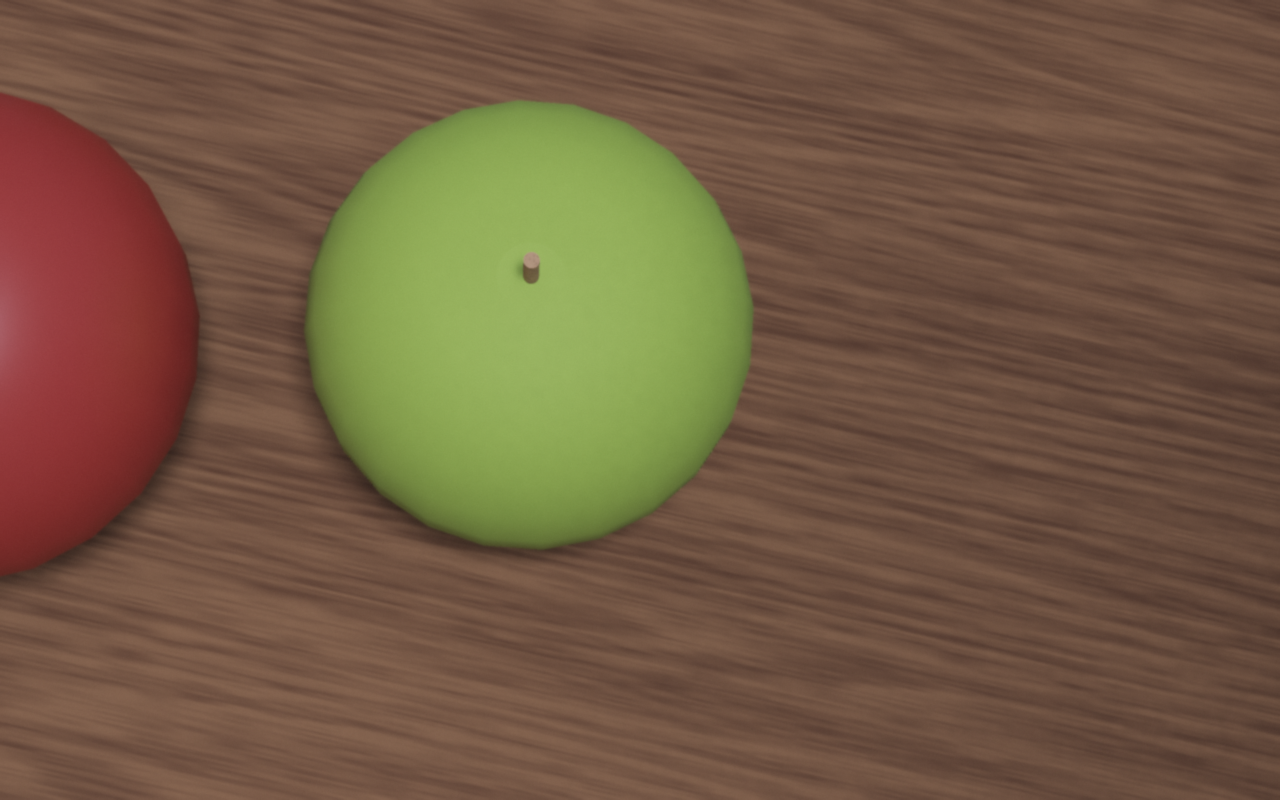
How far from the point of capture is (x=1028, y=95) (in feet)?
1.519

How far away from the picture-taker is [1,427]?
37.3 cm

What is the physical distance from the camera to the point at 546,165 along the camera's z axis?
38.8cm

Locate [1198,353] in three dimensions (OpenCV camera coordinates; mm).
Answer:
(103, -9, 455)

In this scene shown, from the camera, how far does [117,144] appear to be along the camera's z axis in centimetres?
45.3

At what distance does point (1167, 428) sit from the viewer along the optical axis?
452 mm

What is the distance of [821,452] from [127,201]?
0.133m

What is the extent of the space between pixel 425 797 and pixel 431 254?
105 millimetres

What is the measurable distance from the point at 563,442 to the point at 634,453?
0.012 m

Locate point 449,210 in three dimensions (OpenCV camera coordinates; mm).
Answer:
(-30, -30, 385)

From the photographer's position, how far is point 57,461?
381 mm

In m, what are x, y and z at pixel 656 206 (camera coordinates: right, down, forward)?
(0.003, -0.031, 0.391)

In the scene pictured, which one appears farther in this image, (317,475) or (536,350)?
(317,475)

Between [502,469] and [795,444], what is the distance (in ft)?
0.261

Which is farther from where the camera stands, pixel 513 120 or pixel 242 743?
pixel 242 743

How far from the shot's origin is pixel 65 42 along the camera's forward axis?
17.94 inches

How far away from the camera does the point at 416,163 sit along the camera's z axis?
39.4 centimetres

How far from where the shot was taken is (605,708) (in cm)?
43.7

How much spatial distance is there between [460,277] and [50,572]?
0.107 meters

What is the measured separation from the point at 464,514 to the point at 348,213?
2.05 inches
